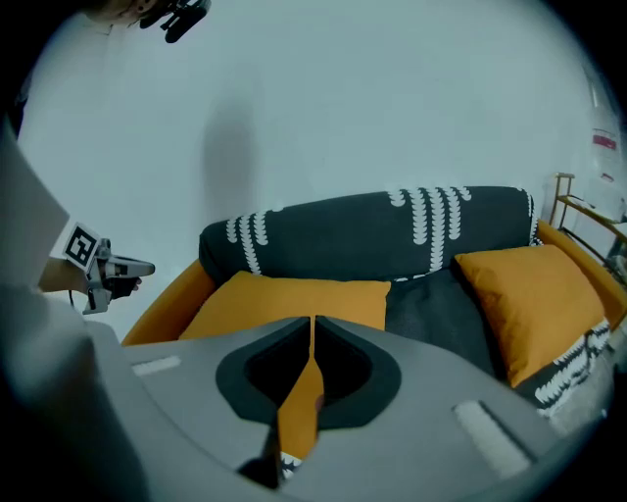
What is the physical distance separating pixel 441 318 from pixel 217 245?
796 mm

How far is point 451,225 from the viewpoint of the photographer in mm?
377

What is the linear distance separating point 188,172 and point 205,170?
0.337 ft

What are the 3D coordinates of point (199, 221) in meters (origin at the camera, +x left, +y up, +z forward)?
(0.540, 0.113, 0.595)

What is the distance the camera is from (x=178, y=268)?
0.790 m

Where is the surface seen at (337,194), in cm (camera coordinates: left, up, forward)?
(-7.8, 16.7, 47.1)

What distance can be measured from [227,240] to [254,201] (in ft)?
0.614

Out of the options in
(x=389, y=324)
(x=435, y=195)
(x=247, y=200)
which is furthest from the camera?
(x=247, y=200)

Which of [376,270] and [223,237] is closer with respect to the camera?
[376,270]

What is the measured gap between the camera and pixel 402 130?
0.344 meters

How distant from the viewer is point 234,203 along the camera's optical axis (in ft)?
1.744

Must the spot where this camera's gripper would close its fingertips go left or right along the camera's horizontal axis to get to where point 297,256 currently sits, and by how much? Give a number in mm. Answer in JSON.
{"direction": "left", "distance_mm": 48}

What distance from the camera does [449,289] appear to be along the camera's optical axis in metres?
0.349

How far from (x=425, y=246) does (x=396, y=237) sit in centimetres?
10.9

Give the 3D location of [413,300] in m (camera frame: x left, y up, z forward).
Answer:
(-0.283, -0.157, 0.359)

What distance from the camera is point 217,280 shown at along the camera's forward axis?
577 mm

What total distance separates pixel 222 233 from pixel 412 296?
2.295ft

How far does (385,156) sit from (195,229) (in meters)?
0.865

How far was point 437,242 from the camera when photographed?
1.313ft

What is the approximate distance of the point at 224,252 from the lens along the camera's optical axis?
1.808 ft

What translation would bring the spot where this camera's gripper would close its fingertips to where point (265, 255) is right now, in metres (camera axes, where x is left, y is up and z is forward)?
(0.164, 0.016, 0.410)

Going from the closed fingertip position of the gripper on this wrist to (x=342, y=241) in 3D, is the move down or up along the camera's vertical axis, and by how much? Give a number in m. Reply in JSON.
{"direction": "up", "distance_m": 0.064}

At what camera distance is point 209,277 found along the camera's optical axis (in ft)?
1.847

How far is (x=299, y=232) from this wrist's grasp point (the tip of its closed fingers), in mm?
384

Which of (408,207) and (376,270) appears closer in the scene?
(408,207)

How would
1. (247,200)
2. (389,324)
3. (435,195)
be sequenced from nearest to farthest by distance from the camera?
(389,324) → (435,195) → (247,200)

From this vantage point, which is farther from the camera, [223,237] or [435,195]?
[223,237]
